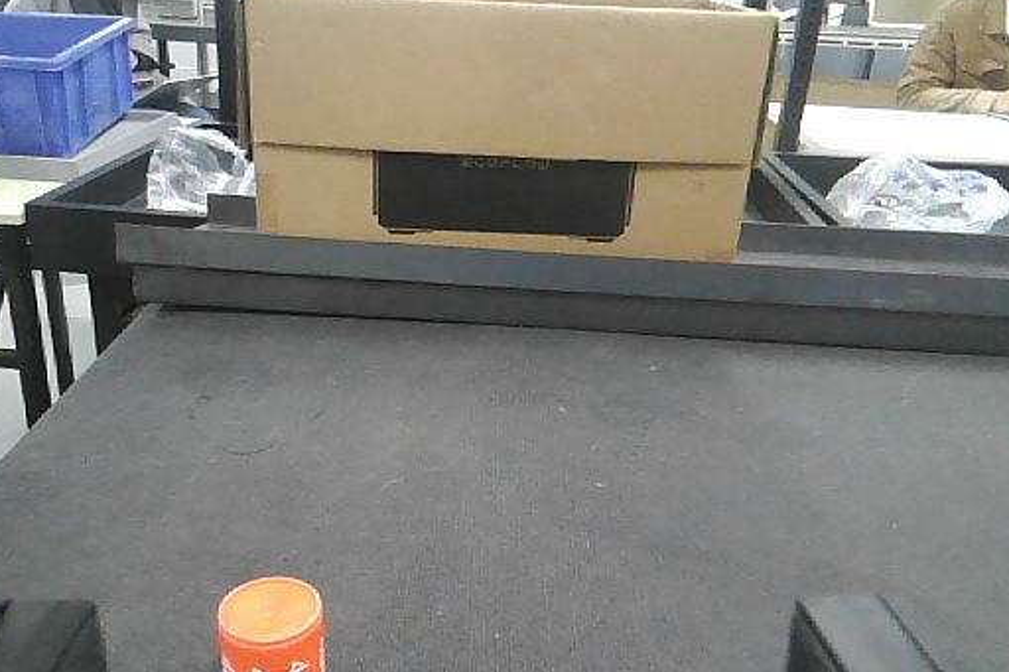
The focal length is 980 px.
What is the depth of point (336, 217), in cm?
94.0
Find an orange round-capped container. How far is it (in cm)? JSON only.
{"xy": [272, 613], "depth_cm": 43.5}
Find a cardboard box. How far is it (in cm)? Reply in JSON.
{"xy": [430, 115], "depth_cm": 89.3}
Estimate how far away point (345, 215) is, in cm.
93.9
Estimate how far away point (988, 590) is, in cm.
60.7
